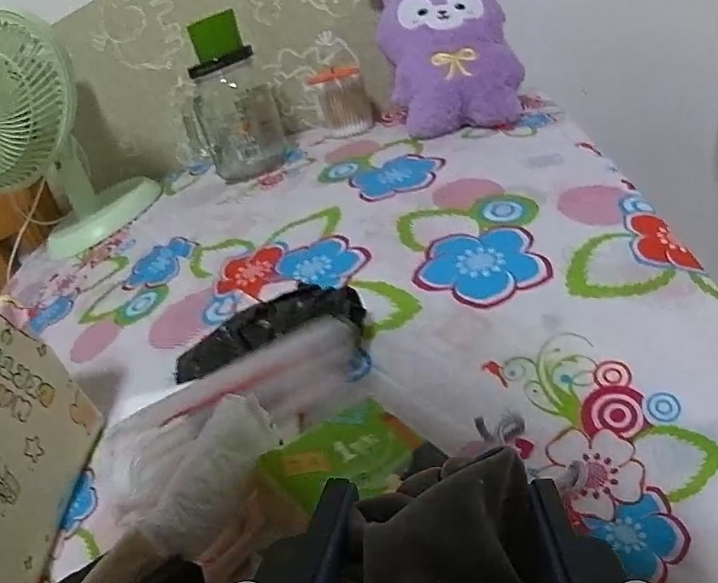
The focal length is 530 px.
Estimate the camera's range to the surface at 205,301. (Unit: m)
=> I'd say 0.367 m.
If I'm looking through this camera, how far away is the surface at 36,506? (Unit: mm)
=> Approximately 214 mm.
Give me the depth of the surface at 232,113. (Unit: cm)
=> I'd estimate 52.9 cm.
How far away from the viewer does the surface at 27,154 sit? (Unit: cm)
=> Approximately 48.2 cm.
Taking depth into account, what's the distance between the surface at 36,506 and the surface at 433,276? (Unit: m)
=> About 0.257 m, straight-line.
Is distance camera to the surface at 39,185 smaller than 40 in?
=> yep
